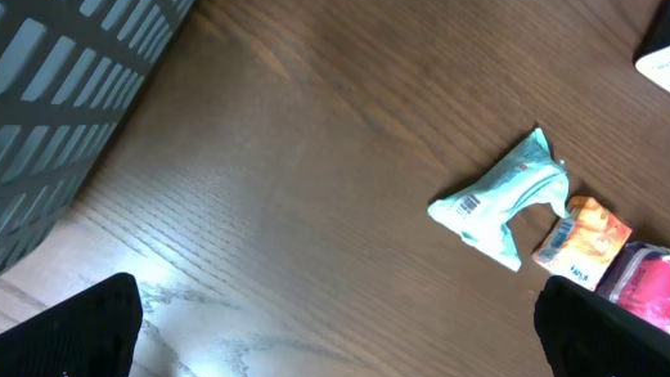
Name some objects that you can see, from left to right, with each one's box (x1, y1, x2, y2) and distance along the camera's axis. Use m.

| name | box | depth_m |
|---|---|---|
| crumpled light blue wrapper | [428, 127, 570, 271] | 0.335 |
| small orange packet | [532, 197, 631, 291] | 0.362 |

